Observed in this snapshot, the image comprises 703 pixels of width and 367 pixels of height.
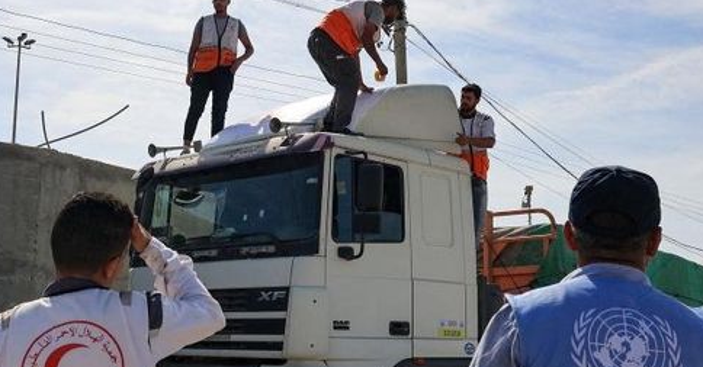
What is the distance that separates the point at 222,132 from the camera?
860cm

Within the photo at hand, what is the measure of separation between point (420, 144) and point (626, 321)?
6244 millimetres

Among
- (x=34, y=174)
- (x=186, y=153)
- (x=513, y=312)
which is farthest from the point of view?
(x=34, y=174)

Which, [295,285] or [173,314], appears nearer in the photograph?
[173,314]

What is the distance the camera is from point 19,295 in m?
10.2

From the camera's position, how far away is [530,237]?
988 cm

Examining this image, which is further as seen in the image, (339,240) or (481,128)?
(481,128)

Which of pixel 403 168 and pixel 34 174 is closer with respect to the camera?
pixel 403 168

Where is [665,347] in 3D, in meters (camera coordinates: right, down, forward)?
(0.66, 0.34, 2.28)

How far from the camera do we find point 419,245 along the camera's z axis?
8.12 m

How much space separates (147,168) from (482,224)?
277cm

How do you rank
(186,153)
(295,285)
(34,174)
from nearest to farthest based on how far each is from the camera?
(295,285), (186,153), (34,174)

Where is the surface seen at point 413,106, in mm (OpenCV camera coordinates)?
(485, -607, 8534)

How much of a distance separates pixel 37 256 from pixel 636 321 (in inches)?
350

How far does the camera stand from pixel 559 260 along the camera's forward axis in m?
9.71

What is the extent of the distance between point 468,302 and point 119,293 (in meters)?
6.10

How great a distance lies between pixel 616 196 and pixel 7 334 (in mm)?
1448

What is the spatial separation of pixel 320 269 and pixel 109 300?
483 centimetres

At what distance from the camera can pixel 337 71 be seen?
8723 mm

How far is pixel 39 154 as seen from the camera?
10531 mm

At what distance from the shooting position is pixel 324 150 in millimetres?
7596

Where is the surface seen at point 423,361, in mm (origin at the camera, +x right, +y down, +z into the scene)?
(529, 1319, 7977)

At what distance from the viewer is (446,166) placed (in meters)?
8.45
